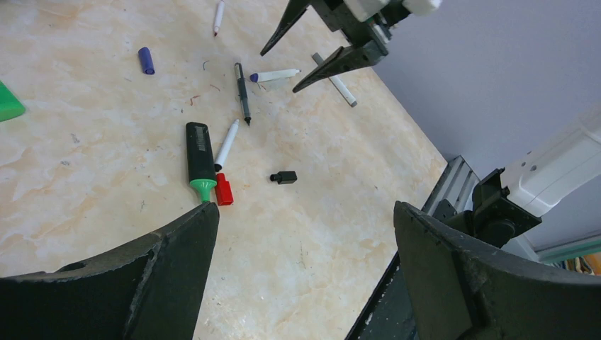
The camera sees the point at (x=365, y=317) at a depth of 13.9 inches.
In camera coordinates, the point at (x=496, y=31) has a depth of 24.1 inches.
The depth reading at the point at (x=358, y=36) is 11.4 inches.
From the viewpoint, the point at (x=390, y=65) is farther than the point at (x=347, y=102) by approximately 7.5 inches.
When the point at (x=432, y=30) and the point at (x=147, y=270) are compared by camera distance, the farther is the point at (x=432, y=30).
